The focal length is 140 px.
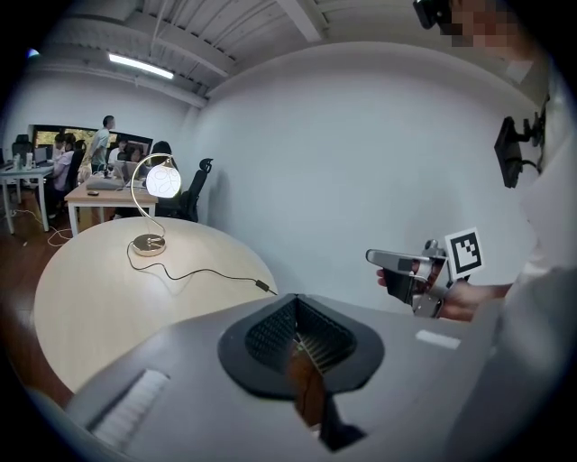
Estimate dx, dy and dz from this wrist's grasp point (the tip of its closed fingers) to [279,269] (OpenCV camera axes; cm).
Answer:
(-10.1, 27.3, 97.3)

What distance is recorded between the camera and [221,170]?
1.552 meters

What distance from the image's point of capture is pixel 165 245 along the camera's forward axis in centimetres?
50.8

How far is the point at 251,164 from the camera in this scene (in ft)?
4.097

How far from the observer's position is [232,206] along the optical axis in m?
1.409

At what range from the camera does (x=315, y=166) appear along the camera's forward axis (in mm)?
901

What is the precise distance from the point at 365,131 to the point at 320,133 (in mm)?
319

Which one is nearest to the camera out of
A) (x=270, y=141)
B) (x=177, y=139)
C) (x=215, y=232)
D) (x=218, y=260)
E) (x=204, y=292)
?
(x=204, y=292)

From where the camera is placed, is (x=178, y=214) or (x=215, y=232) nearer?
(x=215, y=232)

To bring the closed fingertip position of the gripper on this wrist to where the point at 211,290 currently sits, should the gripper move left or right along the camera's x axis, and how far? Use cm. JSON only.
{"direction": "left", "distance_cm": 29.4}

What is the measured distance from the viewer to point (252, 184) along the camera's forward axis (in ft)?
4.037

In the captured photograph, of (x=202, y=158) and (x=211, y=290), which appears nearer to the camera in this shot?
(x=211, y=290)

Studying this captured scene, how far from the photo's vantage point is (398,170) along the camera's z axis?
62.8cm

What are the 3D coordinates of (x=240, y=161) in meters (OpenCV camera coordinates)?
(-0.544, -0.743, 1.343)

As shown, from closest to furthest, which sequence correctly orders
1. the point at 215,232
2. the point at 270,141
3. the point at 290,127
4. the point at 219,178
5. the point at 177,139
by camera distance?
the point at 215,232 → the point at 290,127 → the point at 270,141 → the point at 219,178 → the point at 177,139

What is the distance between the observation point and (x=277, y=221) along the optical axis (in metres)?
1.081

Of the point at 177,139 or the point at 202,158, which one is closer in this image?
the point at 202,158

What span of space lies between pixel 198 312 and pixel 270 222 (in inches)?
33.59

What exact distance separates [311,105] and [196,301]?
1.449 meters

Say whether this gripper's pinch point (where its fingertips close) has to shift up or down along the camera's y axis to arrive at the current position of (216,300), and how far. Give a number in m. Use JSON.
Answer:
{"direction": "down", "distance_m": 0.189}

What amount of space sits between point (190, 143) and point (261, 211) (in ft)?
9.457

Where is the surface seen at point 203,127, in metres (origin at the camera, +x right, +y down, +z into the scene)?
(-1.691, -1.979, 2.017)

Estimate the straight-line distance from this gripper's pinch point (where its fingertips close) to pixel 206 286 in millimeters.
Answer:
482

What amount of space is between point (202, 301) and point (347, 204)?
86.3cm

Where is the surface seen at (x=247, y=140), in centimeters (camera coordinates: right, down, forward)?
(-46.3, -96.3, 128.5)

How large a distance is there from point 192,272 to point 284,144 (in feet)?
3.629

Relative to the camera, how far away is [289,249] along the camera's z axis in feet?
3.355
